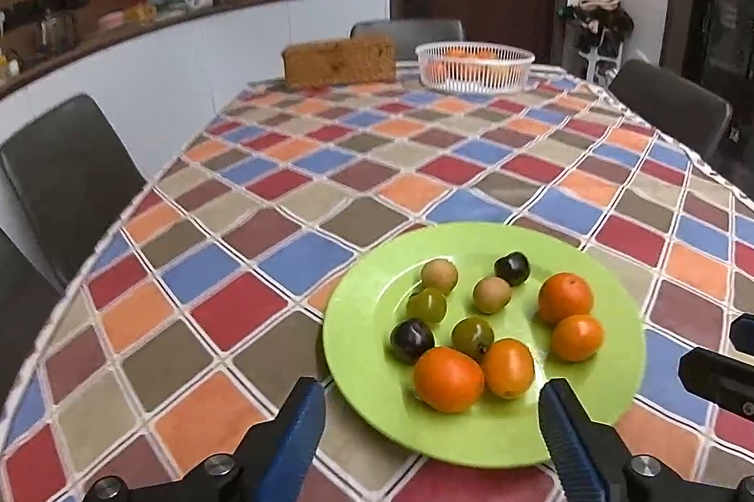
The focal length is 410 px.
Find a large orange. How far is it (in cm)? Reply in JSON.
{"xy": [449, 382], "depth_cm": 21.4}
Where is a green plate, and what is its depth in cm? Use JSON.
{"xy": [497, 433], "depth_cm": 21.4}
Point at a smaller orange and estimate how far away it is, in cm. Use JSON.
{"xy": [579, 333], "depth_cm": 24.8}
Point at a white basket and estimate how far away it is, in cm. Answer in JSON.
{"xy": [505, 67], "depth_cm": 77.4}
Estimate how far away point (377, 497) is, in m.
0.198
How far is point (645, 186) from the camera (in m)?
0.479
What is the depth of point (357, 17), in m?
1.579
